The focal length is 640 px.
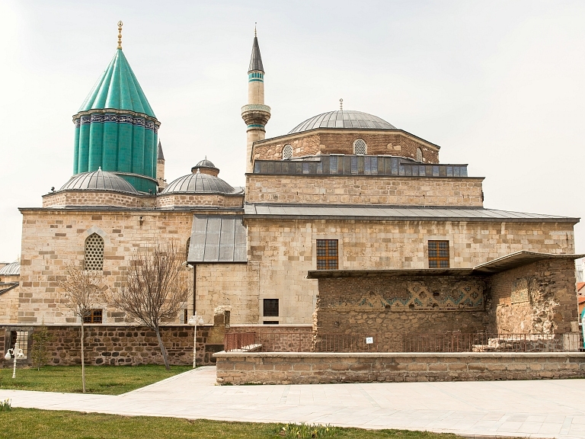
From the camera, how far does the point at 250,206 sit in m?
23.8

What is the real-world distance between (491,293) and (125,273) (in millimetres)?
15006

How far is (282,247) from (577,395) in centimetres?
1334

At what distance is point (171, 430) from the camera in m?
6.94

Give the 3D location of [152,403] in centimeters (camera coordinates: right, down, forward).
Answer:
(-203, 267, 924)

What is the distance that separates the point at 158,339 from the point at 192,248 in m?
6.07

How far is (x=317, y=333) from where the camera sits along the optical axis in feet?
48.7

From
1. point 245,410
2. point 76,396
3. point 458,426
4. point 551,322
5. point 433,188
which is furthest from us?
point 433,188

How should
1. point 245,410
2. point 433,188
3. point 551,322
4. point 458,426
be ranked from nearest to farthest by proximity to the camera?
1. point 458,426
2. point 245,410
3. point 551,322
4. point 433,188

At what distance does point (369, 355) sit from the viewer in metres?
11.4

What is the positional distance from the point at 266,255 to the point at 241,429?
14593 mm

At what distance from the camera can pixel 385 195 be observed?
25.8 metres

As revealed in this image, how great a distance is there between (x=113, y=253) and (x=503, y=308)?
16.1m

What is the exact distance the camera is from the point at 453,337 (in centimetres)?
1353

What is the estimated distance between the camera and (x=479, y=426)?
6.92 m

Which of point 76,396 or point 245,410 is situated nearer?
point 245,410

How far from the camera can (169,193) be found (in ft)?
95.6

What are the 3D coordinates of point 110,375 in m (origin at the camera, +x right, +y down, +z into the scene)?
(-3.96, 3.38, 13.78)

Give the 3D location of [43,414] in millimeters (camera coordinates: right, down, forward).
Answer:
(-3142, 2461, 8001)

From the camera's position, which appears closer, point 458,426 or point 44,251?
point 458,426

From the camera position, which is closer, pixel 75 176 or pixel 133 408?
pixel 133 408

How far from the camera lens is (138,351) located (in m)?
16.6

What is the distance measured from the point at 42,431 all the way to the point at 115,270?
18.7 meters
